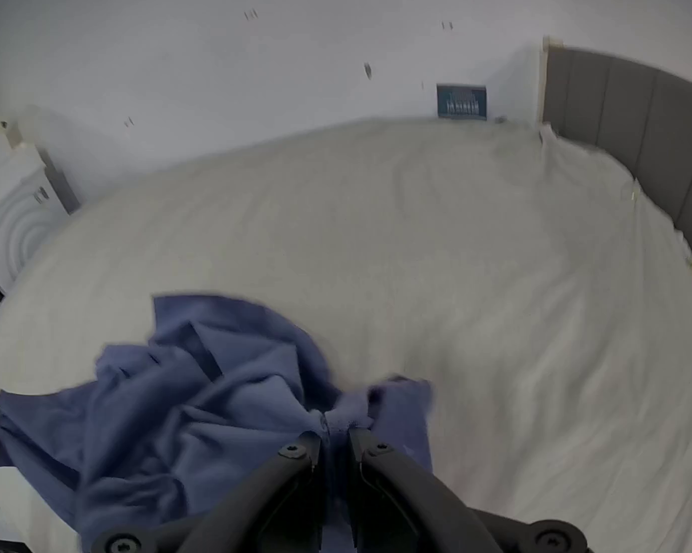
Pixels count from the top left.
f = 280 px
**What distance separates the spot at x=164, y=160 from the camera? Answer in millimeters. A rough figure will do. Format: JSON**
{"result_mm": 1004}

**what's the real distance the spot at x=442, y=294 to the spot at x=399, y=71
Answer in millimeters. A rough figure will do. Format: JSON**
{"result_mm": 877}

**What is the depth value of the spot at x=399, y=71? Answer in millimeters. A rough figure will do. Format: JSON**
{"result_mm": 790}

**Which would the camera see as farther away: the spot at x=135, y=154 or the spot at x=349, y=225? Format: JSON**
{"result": "spot at x=135, y=154"}

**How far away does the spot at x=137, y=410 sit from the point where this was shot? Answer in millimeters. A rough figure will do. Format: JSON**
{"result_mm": 180}

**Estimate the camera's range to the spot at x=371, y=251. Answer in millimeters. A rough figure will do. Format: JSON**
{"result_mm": 339}

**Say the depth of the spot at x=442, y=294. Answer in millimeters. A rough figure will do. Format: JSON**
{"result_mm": 279}

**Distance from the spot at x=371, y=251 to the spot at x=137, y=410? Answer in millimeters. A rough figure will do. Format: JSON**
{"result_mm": 296}

